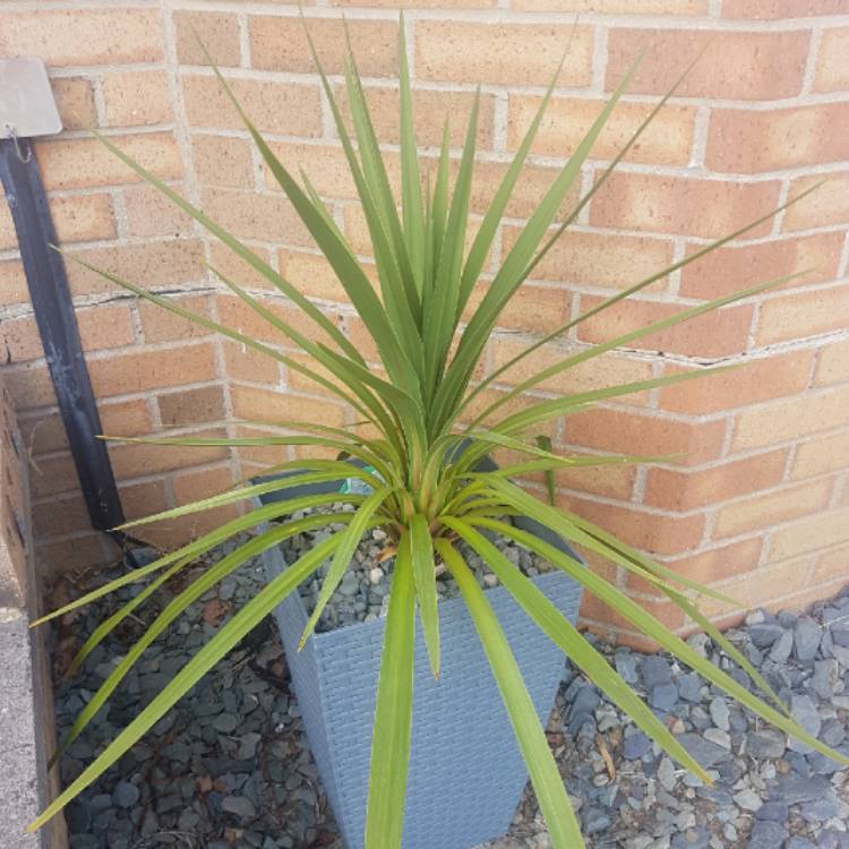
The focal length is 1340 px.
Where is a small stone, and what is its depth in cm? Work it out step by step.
Position in the image: (805, 720)
Opposite edges: (803, 752), (805, 696)
Size in the image = √((805 − 803)² + (752 − 696)²) = 56 px
Actual size ≈ 6.8 cm
Depth = focal length × actual size ÷ size in the image = 1340 × 6.8 ÷ 56 = 162.7 cm
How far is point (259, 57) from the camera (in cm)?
152.8
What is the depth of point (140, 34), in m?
1.550
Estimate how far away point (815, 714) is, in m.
1.642
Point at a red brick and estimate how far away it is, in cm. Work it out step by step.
Position in the image: (714, 66)
Opposite edges: (608, 59), (803, 66)
Size in the image = √((803 − 608)² + (66 − 59)²) = 195 px
Actual size ≈ 19.9 cm
Depth = focal length × actual size ÷ size in the image = 1340 × 19.9 ÷ 195 = 136.7 cm
